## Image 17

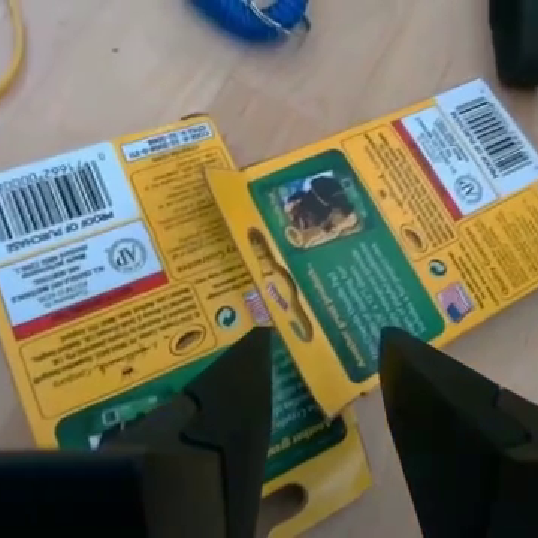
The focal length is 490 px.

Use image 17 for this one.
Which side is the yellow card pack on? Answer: right
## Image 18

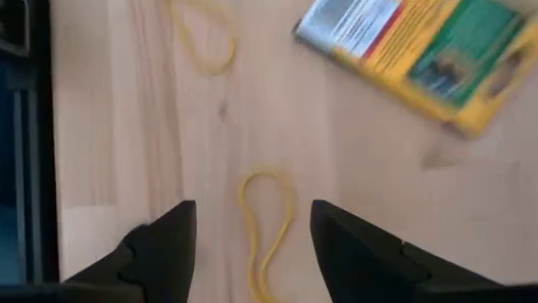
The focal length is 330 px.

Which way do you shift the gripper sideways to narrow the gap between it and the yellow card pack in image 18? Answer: right
